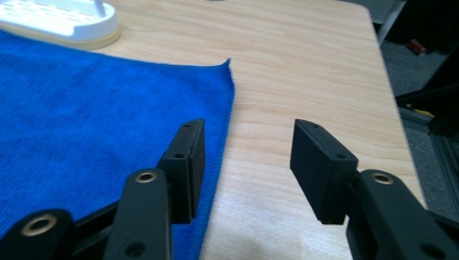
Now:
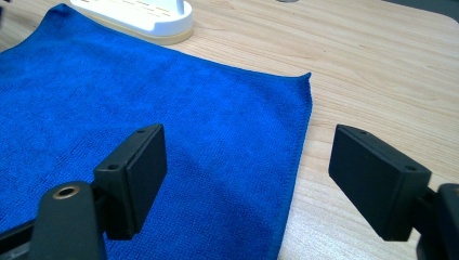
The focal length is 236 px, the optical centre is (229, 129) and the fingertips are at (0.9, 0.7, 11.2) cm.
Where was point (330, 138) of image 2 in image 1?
[257, 119]
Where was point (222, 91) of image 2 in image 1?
[150, 87]
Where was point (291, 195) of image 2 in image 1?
[218, 176]
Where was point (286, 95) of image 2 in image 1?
[212, 83]
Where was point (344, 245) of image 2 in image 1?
[271, 213]
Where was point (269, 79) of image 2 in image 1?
[195, 71]
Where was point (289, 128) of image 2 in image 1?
[216, 113]
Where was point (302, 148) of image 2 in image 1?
[228, 130]
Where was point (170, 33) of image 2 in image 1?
[93, 36]
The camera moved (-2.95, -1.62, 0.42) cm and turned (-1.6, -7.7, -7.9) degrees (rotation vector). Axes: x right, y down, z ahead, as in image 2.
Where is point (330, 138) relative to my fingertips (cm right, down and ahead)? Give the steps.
Match in image 1: (257, 119)
Lens distortion: small
Corrected for the turn = (257, 119) rotated by (1.6, 7.7, 7.9) degrees = (291, 118)
Shift in x = 291 - 330 = -39 px
Pixels from centre = 291 - 229 = 62 px
Depth = (focal length * move right - pixels from centre * move ahead) / shift = (236 * (-2.95) - 62 * 0.42) / (-39) = (-696.2 - 26.04) / (-39) = -722.24 / (-39) = 18.5 cm
Right of the camera = (x - centre x) * depth / focal length = (330 - 229) * 18.5 / 236 = 7.9 cm
Down from the camera = (y - centre y) * depth / focal length = (138 - 129) * 18.5 / 236 = 0.7 cm
From the fingertips = (right, down, depth) - fingertips = (7.9, 0.7, 18.5) - (0.9, 0.7, 11.2) = (7.0, 0.0, 7.3) cm
Between the fingers? no
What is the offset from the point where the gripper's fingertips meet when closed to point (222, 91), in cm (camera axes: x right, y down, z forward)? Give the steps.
Match in image 1: (150, 87)
Lens distortion: small
Corrected for the turn = (150, 87) rotated by (1.6, 7.7, 7.9) degrees = (190, 74)
Shift in x = 190 - 222 = -32 px
Pixels from centre = 190 - 229 = -39 px
Depth = (focal length * move right - pixels from centre * move ahead) / shift = (236 * (-2.95) - (-39) * 0.42) / (-32) = (-696.2 - (-16.38)) / (-32) = -679.82 / (-32) = 21.2 cm
Right of the camera = (x - centre x) * depth / focal length = (222 - 229) * 21.2 / 236 = -0.6 cm
Down from the camera = (y - centre y) * depth / focal length = (91 - 129) * 21.2 / 236 = -3.4 cm
From the fingertips = (right, down, depth) - fingertips = (-0.6, -3.4, 21.2) - (0.9, 0.7, 11.2) = (-1.5, -4.1, 10.0) cm
Between the fingers? no
